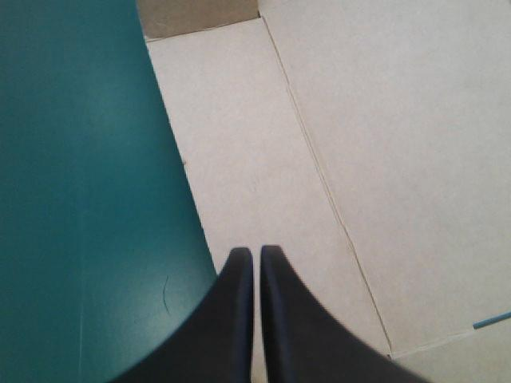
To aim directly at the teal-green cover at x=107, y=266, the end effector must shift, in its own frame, down.
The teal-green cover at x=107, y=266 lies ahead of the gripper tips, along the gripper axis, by 179 mm.
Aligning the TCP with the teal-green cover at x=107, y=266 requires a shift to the left.
